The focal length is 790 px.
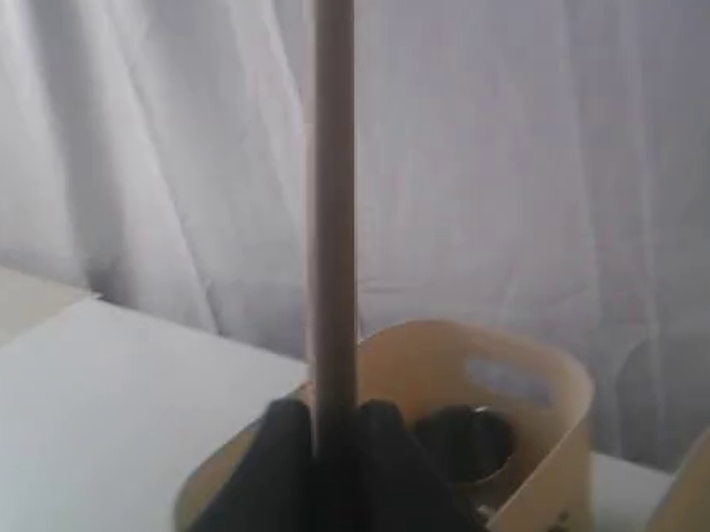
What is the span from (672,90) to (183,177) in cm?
56.0

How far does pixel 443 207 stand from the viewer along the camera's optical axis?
71.2 cm

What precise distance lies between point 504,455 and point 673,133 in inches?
10.28

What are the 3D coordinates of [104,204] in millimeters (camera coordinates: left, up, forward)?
(335, 83, 1048)

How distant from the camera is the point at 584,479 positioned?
51.5 centimetres

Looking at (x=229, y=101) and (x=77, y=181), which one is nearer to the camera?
(x=229, y=101)

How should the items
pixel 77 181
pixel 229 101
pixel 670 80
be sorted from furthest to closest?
pixel 77 181 > pixel 229 101 > pixel 670 80

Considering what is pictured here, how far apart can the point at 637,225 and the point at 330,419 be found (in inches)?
21.78

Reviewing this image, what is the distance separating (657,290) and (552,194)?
110 millimetres

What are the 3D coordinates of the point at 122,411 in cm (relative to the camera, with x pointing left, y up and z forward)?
(26.0, -16.2, 88.1)

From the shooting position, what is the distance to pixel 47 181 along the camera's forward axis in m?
1.101

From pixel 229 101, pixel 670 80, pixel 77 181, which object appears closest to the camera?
pixel 670 80

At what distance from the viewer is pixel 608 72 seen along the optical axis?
1.878 ft

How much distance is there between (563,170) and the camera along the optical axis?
2.063ft

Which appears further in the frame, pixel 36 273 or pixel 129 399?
pixel 36 273

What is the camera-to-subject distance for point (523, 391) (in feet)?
1.967

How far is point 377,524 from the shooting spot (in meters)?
0.083

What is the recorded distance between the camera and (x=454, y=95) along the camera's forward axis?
651 millimetres

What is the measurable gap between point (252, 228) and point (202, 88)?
0.164m

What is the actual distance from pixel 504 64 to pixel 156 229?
55.0 centimetres

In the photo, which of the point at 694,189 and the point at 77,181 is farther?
the point at 77,181

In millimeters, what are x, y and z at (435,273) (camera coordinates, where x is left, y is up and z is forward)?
(-76, -7, 755)

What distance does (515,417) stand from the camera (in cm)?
59.9
